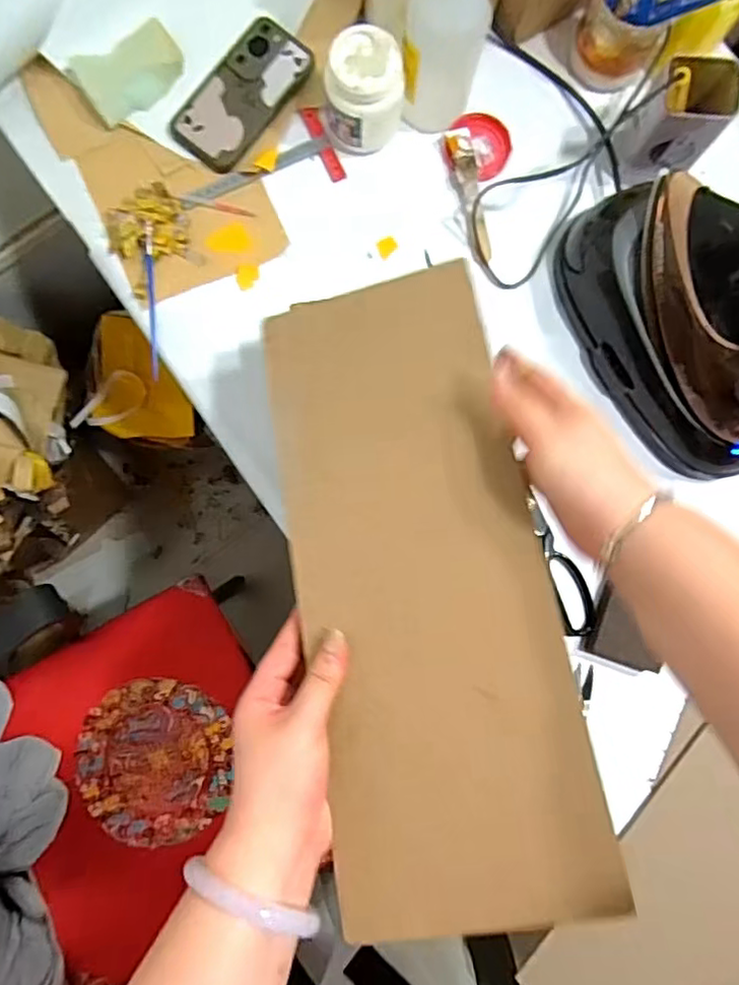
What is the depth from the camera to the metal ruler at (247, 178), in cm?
67.4
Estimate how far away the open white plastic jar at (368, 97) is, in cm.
63.5
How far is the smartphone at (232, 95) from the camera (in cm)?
67.1
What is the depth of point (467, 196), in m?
0.660
